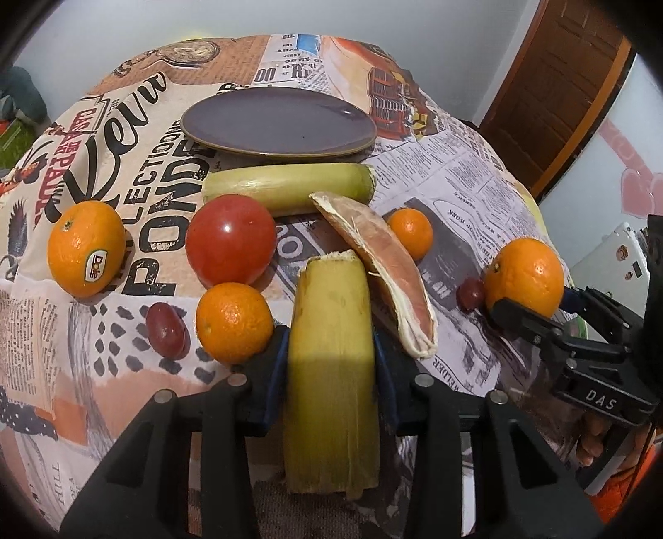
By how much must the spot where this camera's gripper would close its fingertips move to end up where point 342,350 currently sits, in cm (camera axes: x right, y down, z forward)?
(0.4, -0.4, -3.8)

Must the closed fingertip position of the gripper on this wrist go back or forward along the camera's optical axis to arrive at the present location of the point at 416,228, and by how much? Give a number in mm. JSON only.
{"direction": "forward", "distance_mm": 22}

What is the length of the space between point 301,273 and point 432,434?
8.8 centimetres

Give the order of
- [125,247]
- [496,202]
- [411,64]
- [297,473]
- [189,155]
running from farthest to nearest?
[411,64] → [496,202] → [189,155] → [125,247] → [297,473]

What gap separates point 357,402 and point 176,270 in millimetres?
119

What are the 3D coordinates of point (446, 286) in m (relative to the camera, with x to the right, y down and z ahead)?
(0.078, 0.013, 0.162)

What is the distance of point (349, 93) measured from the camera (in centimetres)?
29.1

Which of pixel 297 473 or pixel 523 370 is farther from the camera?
pixel 523 370

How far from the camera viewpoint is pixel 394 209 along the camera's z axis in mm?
190

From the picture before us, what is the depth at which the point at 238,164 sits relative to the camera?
0.185m

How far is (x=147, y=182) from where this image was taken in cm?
15.8

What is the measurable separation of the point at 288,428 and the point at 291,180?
12.7 cm

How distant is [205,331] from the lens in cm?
9.1

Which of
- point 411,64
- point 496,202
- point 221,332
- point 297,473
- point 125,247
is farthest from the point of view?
point 411,64

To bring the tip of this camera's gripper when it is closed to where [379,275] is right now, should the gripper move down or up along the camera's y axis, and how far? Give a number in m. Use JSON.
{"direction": "up", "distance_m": 0.031}

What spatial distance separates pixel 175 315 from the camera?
105mm

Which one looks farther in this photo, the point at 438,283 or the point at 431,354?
the point at 438,283

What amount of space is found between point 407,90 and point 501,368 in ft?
1.484

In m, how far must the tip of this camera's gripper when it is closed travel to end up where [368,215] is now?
0.066

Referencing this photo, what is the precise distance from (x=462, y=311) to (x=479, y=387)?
53 mm

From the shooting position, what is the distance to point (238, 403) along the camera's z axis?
6.6 cm

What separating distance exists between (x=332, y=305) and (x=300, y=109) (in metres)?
0.242

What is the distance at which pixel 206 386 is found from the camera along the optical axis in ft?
0.325

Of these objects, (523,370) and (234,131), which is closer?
(523,370)

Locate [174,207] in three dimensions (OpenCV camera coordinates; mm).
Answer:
(-110, -42, 150)

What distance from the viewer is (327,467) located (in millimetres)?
67

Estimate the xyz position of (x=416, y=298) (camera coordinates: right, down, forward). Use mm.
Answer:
(37, 14, 109)
